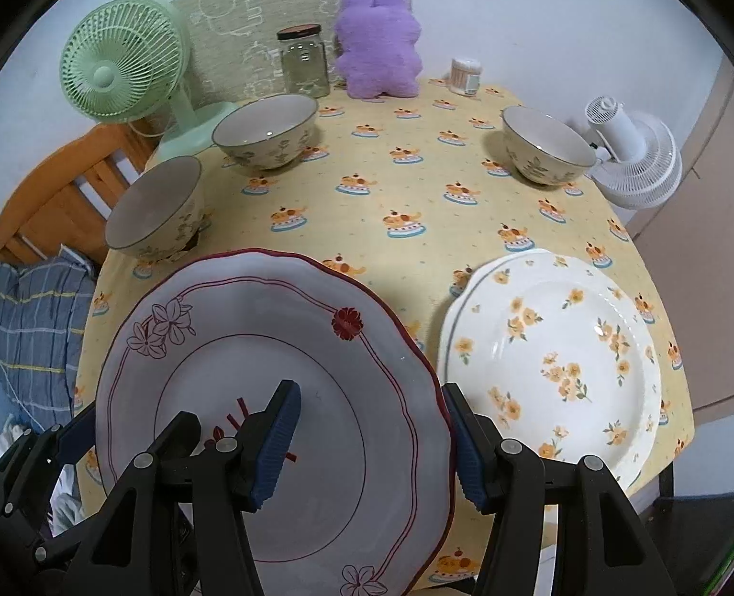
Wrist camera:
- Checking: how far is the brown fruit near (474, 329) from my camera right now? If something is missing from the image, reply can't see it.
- can't see it
